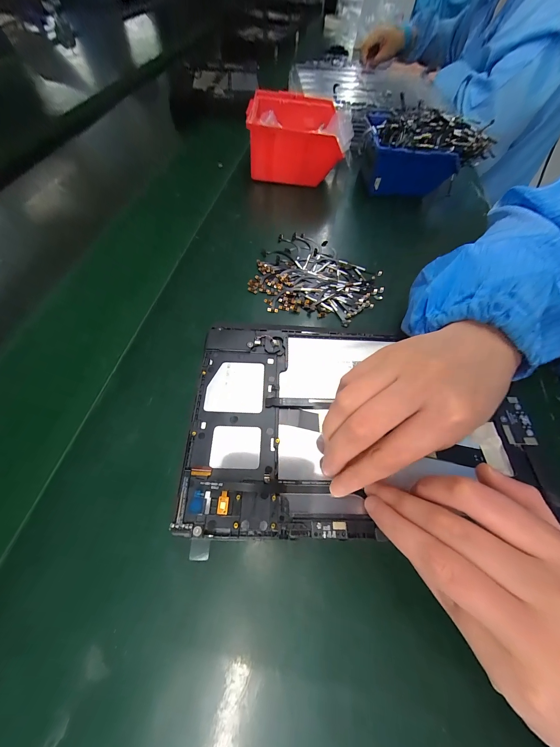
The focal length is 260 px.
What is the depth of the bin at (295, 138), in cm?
38.0
